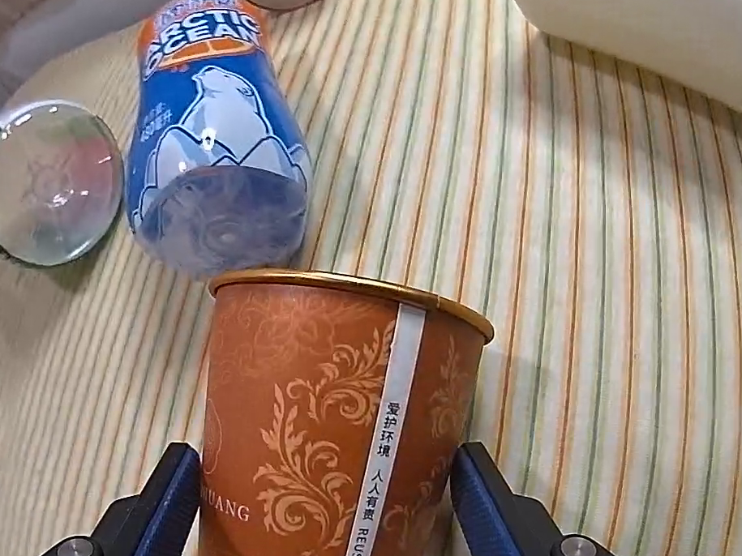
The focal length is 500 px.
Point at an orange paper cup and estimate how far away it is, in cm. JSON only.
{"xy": [335, 473], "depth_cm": 9.2}
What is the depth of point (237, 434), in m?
0.10
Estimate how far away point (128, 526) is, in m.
0.08
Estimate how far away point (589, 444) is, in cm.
12.3
